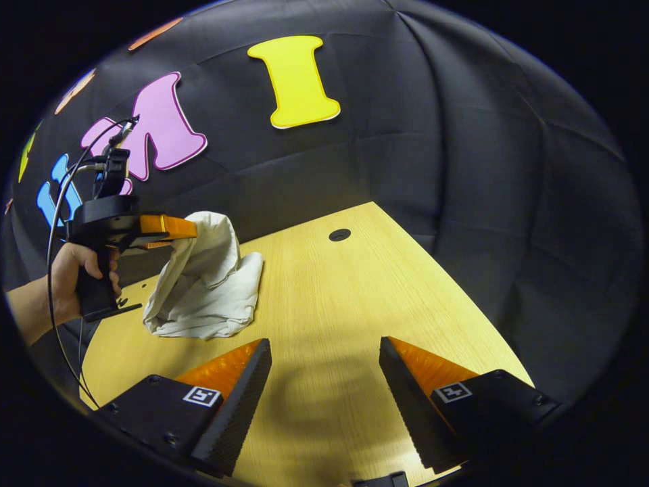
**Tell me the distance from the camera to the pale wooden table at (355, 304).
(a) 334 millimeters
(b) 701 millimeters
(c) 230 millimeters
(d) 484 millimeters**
a

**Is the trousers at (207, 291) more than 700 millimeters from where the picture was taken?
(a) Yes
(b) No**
b

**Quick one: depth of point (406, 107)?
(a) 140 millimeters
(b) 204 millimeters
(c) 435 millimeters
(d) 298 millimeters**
c

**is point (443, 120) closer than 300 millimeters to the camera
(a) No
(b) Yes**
a

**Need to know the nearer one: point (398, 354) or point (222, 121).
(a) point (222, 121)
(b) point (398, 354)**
b

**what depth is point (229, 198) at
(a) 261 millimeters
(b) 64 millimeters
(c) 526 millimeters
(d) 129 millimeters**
c

